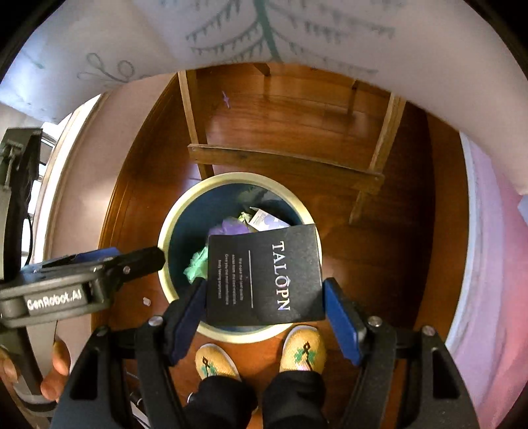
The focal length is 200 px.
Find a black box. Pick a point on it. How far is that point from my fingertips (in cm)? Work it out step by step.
Where the fingertips would meet: pixel (265, 283), depth ~ 12.9 cm
Black box: pixel (263, 277), depth ~ 12.2 cm
Ahead = object depth - fingertip depth = 12.2 - 12.9 = -0.7 cm
Right of the fingertips ~ -0.2 cm
Down from the fingertips ~ -0.6 cm
Straight-line distance = sqrt(ahead**2 + right**2 + down**2) = sqrt((-0.7)**2 + (-0.2)**2 + (-0.6)**2) = 0.9 cm
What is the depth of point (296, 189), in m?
0.54
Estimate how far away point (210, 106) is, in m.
0.65
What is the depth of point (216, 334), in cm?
25.1
